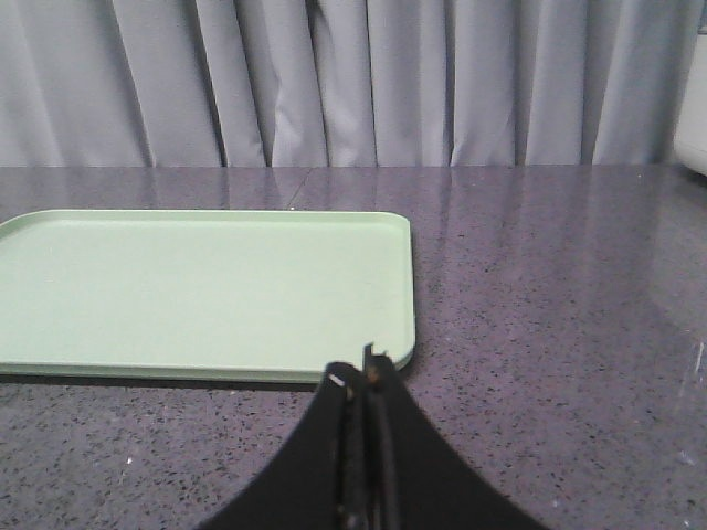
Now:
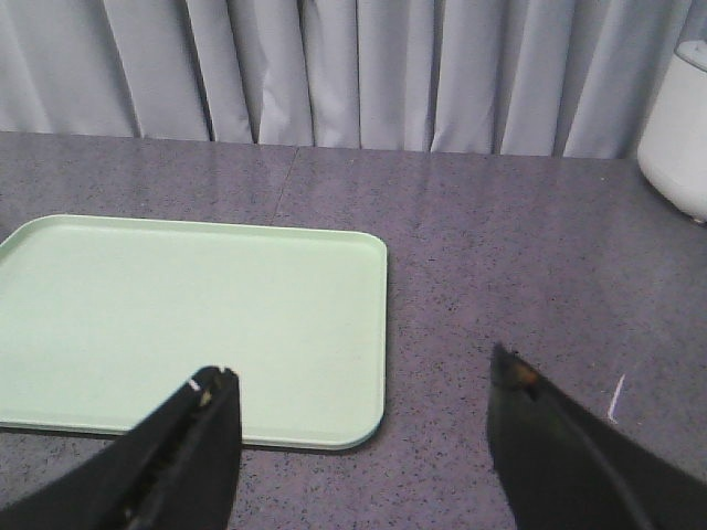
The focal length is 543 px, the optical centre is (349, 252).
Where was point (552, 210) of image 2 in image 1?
[590, 198]
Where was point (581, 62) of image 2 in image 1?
[601, 61]
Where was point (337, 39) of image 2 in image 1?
[349, 53]
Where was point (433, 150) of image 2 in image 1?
[453, 164]
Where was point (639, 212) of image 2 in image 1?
[686, 197]
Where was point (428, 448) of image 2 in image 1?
[474, 385]
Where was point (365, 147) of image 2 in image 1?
[382, 165]
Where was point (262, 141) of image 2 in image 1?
[275, 164]
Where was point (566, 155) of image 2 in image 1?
[595, 162]
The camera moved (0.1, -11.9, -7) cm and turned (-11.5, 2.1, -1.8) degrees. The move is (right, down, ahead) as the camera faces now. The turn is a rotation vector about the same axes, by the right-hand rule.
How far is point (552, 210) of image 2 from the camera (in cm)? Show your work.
Same point in image 1: (590, 198)
Lens distortion: small
With the camera's turn undone = (590, 198) rotated by (11.5, -2.1, 1.8) degrees = (579, 94)
Shift in y = 94 - 210 = -116 px
Pixels from centre = 94 - 252 = -158 px
Depth = (focal length × move down - pixels from centre × move ahead) / shift = (543 × (-11.9) - (-158) × (-7)) / (-116) = (-6461.7 - 1106) / (-116) = -7567.7 / (-116) = 65.2 cm
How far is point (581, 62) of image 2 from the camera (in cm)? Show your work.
Same point in image 1: (601, 61)
Lens distortion: small
With the camera's turn undone = (601, 61) rotated by (11.5, -2.1, 1.8) degrees = (608, -59)
Shift in y = -59 - 62 = -121 px
Pixels from centre = -59 - 252 = -311 px
Depth = (focal length × move down - pixels from centre × move ahead) / shift = (543 × (-11.9) - (-311) × (-7)) / (-121) = (-6461.7 - 2177) / (-121) = -8638.7 / (-121) = 71.4 cm
